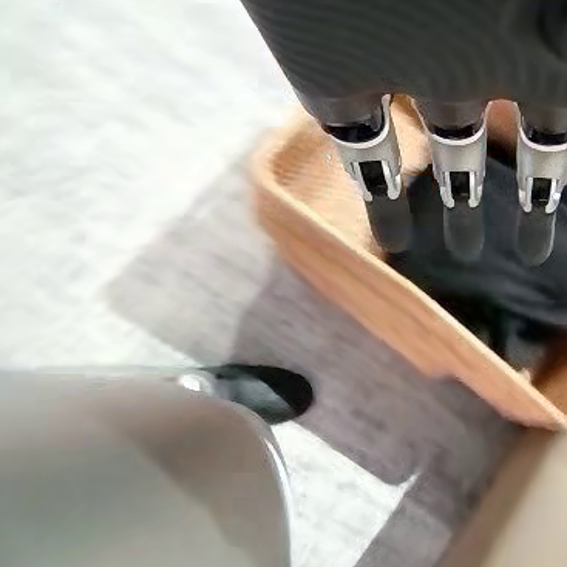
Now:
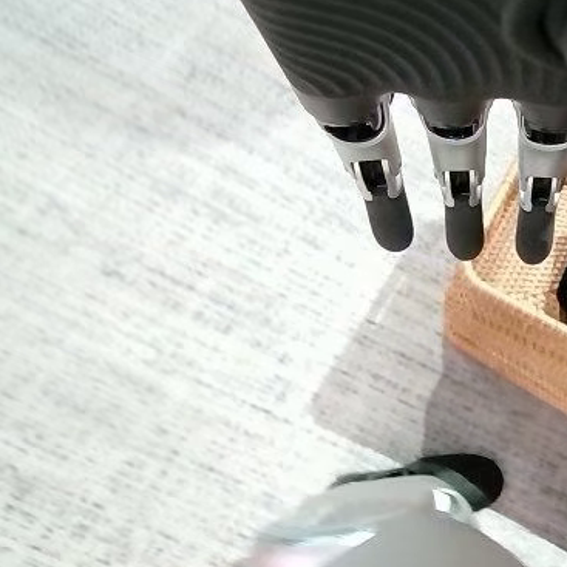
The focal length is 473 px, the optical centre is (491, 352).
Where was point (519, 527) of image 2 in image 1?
[323, 443]
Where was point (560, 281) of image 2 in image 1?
hidden
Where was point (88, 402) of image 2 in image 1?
out of view
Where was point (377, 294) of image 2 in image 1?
[201, 191]
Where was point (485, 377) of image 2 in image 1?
[311, 297]
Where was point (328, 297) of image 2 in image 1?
[143, 182]
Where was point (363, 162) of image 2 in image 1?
on the gripper
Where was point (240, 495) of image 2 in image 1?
[8, 371]
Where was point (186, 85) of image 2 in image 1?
out of view
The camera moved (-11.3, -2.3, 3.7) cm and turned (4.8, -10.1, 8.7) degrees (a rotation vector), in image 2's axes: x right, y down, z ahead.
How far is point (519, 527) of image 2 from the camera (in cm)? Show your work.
Same point in image 1: (323, 443)
Lens distortion: small
With the camera's turn undone = (323, 443) rotated by (-4.8, 10.1, -8.7) degrees = (427, 498)
Disparity in x = 427 − 519 = -92 px
Pixels from centre = 427 − 491 = -64 px
Depth = (focal length × move right − pixels from centre × move ahead) ÷ disparity = (473 × (-11.3) − (-64) × 3.7) ÷ (-92) = (-5344.9 − (-236.8)) ÷ (-92) = -5108.1 ÷ (-92) = 55.5 cm
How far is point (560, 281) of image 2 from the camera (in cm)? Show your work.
Same point in image 1: hidden, so can't triangulate
Depth ≈ 50.6 cm
